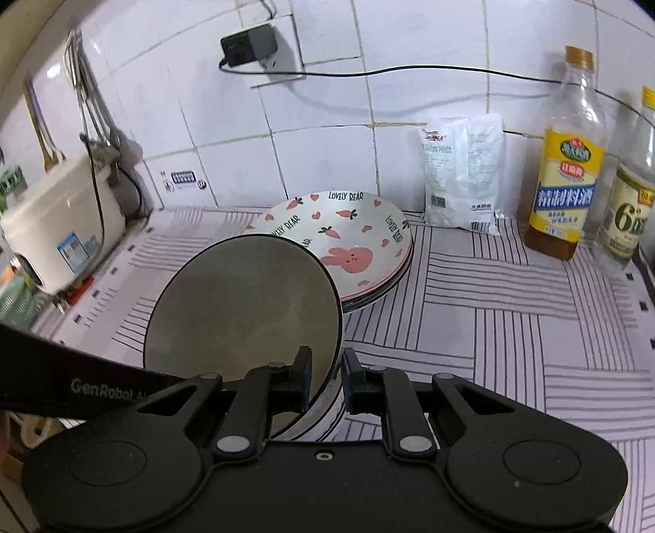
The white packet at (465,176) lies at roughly 32.4 centimetres from the camera.
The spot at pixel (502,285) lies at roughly 29.7 centimetres from the camera.
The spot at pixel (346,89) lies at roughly 34.6 centimetres from the camera.
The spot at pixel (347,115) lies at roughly 37.0 centimetres from the camera.
